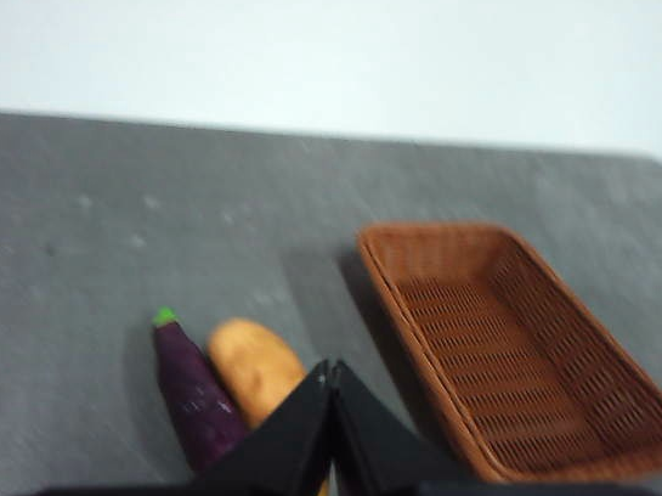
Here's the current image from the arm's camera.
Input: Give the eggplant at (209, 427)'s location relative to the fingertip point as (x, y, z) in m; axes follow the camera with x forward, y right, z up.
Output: 0.227, -0.079, -0.077
